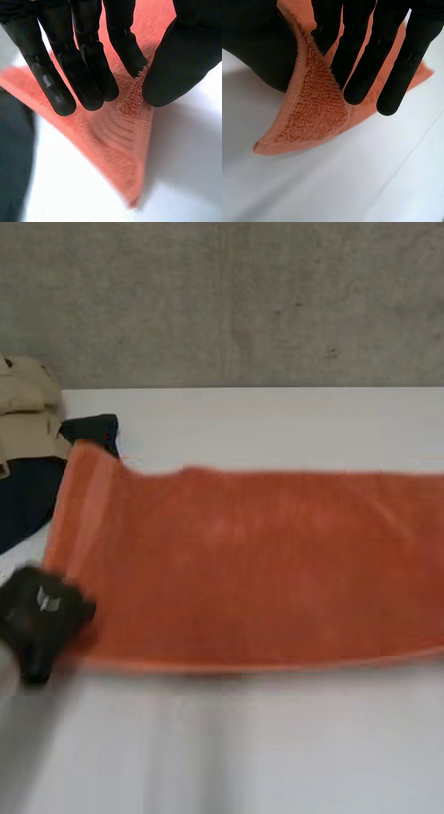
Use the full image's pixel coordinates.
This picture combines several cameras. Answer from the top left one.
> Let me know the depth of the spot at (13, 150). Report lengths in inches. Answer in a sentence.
The spot at (13, 150) sits about 11 inches away.
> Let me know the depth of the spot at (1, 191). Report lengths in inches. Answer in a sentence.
The spot at (1, 191) sits about 10 inches away.
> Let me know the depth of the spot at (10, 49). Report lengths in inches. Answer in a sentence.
The spot at (10, 49) sits about 25 inches away.
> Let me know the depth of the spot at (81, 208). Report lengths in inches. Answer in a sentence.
The spot at (81, 208) sits about 8 inches away.
